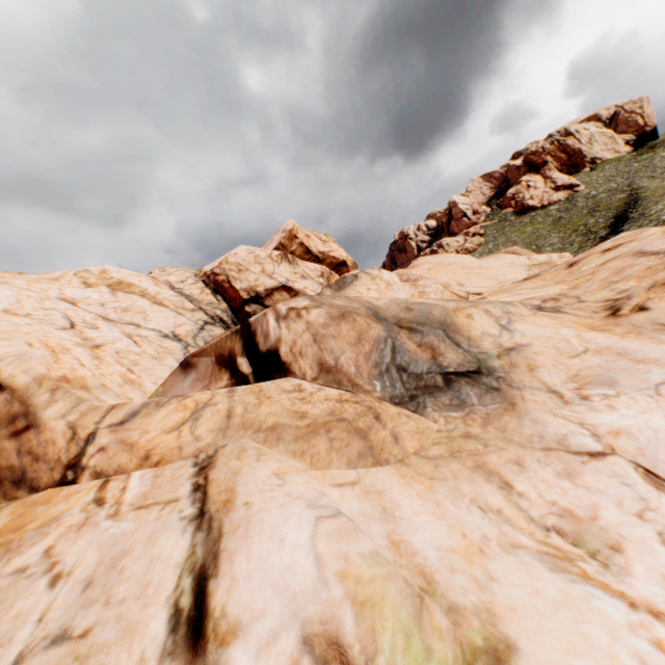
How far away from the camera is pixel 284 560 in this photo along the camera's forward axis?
3973mm

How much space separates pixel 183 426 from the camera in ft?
23.9

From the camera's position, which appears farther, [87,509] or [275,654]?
[87,509]

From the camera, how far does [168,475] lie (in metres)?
6.18

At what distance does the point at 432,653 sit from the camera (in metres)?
3.66

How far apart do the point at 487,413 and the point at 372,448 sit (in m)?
2.91

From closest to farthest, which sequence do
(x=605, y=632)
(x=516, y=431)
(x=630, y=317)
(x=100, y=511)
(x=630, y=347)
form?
1. (x=605, y=632)
2. (x=100, y=511)
3. (x=516, y=431)
4. (x=630, y=347)
5. (x=630, y=317)

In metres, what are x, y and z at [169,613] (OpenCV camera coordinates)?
(-1.73, 2.99, 3.53)

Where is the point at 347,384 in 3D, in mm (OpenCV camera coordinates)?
(424, 1477, 9359)

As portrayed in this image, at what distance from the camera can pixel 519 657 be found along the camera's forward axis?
3.60 metres

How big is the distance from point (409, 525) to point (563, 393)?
554 centimetres

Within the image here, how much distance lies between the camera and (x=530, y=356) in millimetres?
9766

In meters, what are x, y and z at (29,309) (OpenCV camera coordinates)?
(-11.07, -0.85, 12.15)

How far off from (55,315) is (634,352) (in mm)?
19103

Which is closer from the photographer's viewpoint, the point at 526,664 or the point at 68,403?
the point at 526,664

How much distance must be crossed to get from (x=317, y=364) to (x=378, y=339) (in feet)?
6.36

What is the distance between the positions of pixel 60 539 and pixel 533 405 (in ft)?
30.5

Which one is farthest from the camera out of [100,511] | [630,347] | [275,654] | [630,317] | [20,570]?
[630,317]

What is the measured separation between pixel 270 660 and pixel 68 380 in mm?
7918

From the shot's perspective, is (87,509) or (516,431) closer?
(87,509)

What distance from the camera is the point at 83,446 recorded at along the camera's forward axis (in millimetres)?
6855

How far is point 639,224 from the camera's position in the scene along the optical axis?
4184cm

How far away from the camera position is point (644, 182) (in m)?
56.4
